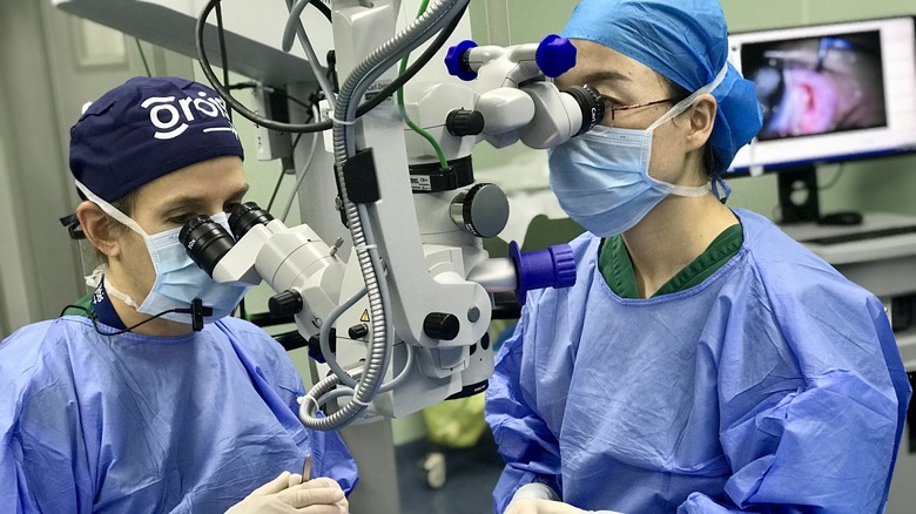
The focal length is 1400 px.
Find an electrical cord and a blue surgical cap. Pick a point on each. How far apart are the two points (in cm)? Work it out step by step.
Electrical cord: at (118, 331), depth: about 151.8 cm
Blue surgical cap: at (148, 134), depth: about 147.3 cm
Gap across the image: about 21.4 cm
Depth gap = 151.8 - 147.3 = 4.5 cm
Straight-line distance = sqrt(gap across the image^2 + depth gap^2) = sqrt(21.4^2 + 4.5^2) = 21.9 cm
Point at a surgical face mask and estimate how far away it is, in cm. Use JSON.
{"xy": [614, 173], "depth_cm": 148.8}
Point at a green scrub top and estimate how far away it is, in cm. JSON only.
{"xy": [678, 283], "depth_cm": 152.0}
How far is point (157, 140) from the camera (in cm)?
147.4
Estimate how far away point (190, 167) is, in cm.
149.2
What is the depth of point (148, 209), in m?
1.492
